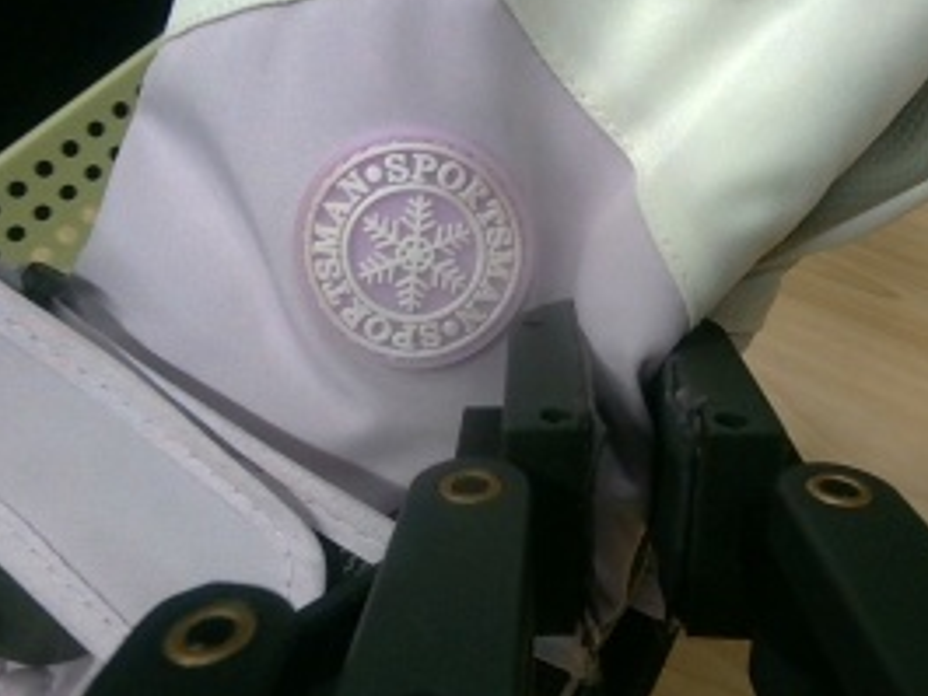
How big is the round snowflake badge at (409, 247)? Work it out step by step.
True size: about 2.9 cm
Edges: (312, 199), (512, 299)
Size in pixels = sqrt((512 - 312)^2 + (299 - 199)^2) = 224 px
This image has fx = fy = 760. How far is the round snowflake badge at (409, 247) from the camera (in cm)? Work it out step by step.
Distance from the camera = focal length * true size / size in pixels = 760 * 2.9 / 224 = 9.8 cm
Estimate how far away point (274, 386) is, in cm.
11.2
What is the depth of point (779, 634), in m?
0.075
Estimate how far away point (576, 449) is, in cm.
7.7
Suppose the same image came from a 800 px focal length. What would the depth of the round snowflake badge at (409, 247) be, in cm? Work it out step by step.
Distance from the camera = focal length * true size / size in pixels = 800 * 2.9 / 224 = 10.4 cm
